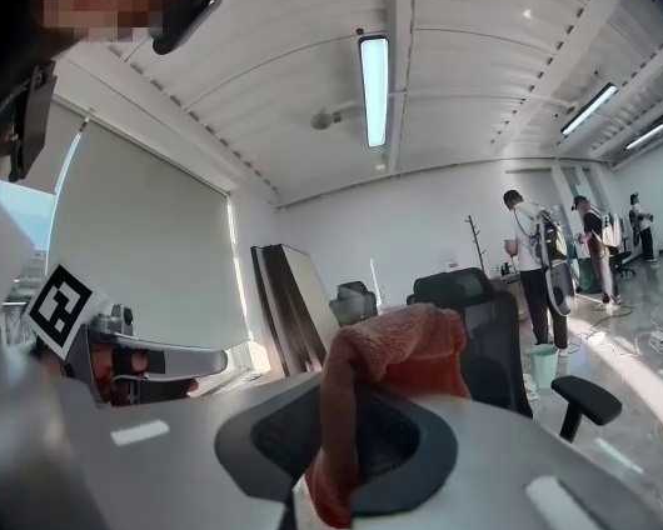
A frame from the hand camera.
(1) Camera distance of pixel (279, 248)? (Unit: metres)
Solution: 2.284 metres
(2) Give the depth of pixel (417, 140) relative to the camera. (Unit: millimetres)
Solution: 2373 millimetres
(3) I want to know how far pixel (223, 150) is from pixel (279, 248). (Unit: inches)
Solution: 52.5 inches
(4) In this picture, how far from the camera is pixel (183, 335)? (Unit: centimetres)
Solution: 129.0 centimetres
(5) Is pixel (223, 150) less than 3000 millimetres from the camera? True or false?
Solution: true
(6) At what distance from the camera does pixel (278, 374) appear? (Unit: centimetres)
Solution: 196.2 centimetres
